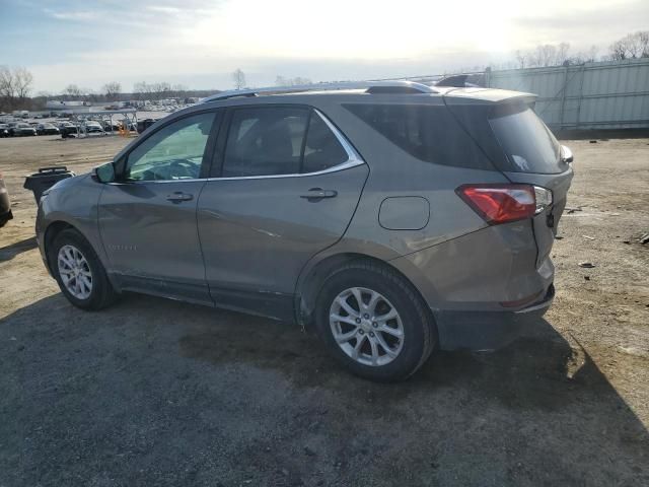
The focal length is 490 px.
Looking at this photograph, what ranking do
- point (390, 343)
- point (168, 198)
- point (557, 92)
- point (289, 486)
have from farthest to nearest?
point (557, 92)
point (168, 198)
point (390, 343)
point (289, 486)

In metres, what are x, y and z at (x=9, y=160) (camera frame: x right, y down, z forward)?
(-15.56, -4.09, 24.45)

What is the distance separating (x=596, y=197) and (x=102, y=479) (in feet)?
27.5

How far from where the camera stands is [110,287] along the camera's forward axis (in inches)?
179

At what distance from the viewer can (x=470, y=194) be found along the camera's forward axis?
2.67 meters

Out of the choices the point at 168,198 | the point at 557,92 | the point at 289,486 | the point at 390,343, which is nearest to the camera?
the point at 289,486

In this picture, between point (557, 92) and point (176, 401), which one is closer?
point (176, 401)

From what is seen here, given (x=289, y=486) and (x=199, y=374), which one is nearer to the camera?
(x=289, y=486)

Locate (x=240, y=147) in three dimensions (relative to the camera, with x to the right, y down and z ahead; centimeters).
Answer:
(-60, -69, 354)

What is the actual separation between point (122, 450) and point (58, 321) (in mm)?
2246

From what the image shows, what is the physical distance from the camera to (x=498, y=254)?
2.67 meters

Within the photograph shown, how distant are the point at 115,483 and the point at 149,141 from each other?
2.58 metres

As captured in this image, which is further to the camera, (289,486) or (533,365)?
(533,365)

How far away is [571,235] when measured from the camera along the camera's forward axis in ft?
20.1

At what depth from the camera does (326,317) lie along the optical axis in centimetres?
327

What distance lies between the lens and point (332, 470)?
249cm

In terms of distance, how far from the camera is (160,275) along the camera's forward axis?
4.02 meters

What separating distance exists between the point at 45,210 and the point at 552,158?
4.37m

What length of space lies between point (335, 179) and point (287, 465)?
5.36ft

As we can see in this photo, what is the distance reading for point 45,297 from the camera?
16.7ft

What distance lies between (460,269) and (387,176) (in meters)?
0.68

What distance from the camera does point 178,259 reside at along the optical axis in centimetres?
386

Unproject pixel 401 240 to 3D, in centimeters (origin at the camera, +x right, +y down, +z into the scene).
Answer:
(44, -1, 284)
